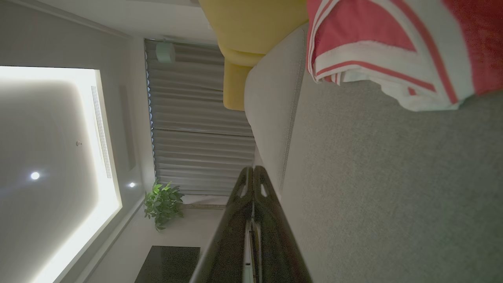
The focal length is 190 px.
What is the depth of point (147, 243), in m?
2.958
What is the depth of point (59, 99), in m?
2.076
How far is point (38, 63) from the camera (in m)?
1.726
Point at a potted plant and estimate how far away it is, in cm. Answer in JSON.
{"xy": [163, 201], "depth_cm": 325.2}
